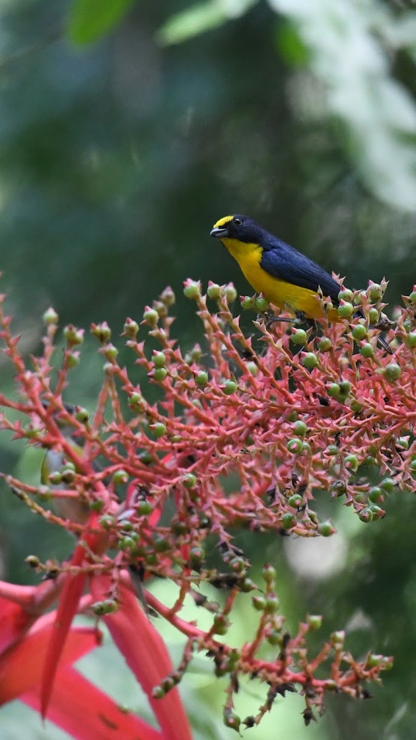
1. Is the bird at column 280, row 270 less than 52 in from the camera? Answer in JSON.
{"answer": true}
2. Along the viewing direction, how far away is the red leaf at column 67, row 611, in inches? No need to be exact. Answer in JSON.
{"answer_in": 23}
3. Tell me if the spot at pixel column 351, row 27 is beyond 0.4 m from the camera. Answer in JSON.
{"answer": true}
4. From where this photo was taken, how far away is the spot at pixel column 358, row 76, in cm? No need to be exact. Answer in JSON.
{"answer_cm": 77}
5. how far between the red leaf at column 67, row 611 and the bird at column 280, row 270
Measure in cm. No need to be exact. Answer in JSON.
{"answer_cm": 18}
